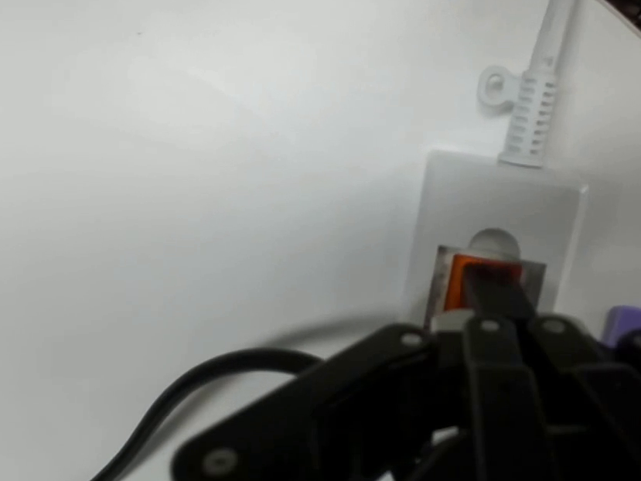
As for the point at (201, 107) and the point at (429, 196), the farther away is the point at (201, 107).
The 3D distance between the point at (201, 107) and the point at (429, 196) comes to 10 centimetres.
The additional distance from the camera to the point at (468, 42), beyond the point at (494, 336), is 7 centimetres.
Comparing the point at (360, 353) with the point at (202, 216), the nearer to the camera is the point at (360, 353).
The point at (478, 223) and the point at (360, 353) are 8 centimetres apart.
